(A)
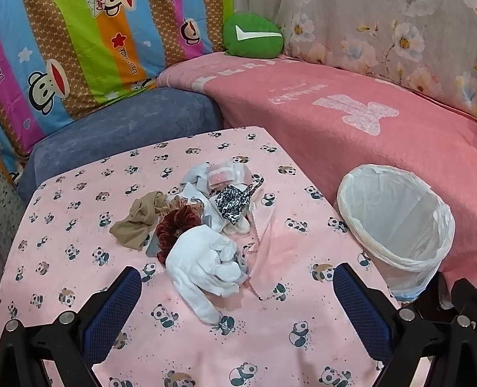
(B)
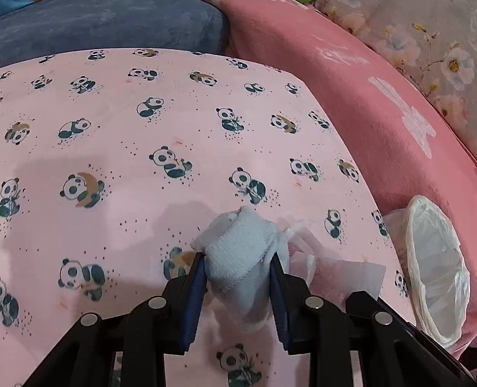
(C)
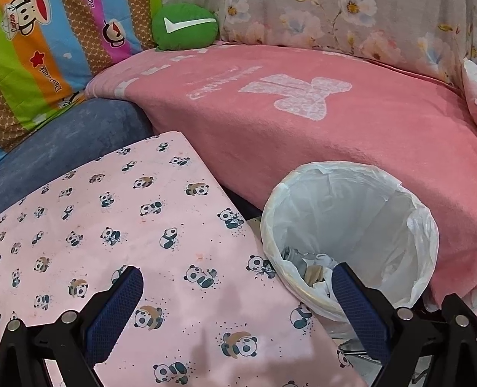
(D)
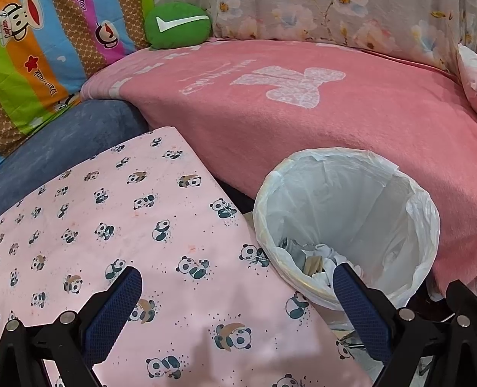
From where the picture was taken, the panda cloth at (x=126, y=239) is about 28 centimetres away.
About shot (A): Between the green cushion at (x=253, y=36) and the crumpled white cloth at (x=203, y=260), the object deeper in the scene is the green cushion.
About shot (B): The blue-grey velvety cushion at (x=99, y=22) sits 31 centimetres from the camera.
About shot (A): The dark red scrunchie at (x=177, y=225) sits 31 centimetres from the camera.
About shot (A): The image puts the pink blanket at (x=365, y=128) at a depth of 50 centimetres.
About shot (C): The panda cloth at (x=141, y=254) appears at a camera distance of 27 centimetres.
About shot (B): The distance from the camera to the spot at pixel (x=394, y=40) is 67 centimetres.
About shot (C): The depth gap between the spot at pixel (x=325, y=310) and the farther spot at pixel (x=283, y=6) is 55 centimetres.
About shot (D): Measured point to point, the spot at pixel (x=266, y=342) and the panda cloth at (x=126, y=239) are 21 centimetres apart.
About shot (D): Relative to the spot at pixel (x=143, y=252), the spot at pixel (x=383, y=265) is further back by 6 centimetres.
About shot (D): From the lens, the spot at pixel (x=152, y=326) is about 20 centimetres away.
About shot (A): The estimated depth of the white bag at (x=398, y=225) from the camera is 46 centimetres.
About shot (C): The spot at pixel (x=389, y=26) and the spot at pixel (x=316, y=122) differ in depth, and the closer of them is the spot at pixel (x=316, y=122).
